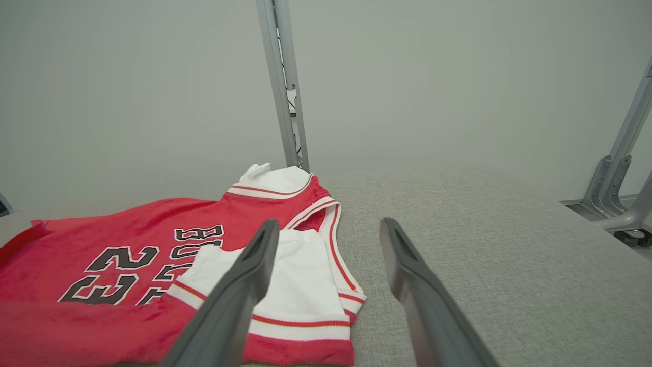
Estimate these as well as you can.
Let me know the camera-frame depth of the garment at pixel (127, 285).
24.5 cm.
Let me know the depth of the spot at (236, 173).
78.0 cm.
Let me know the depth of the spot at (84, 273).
26.7 cm.
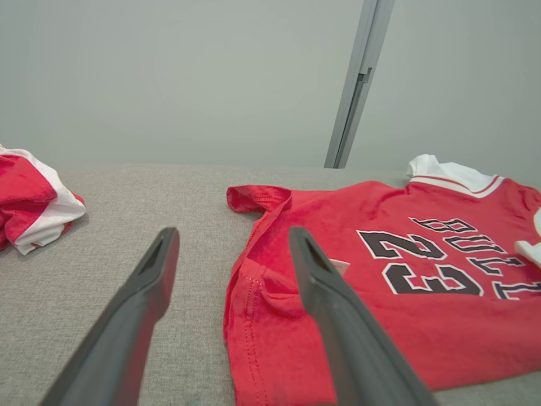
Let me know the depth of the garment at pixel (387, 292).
22.1 cm.
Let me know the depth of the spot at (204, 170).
43.1 cm.
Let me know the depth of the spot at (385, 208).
34.8 cm.
